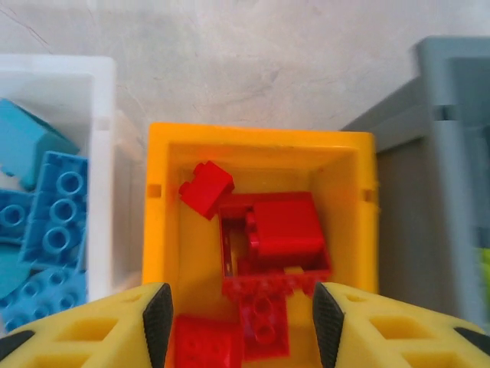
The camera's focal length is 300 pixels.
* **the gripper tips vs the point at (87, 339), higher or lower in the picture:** Higher.
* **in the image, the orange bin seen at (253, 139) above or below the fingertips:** Above.
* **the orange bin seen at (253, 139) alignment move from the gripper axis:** Right by 6 millimetres, up by 25 millimetres.
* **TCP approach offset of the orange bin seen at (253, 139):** 81 millimetres.
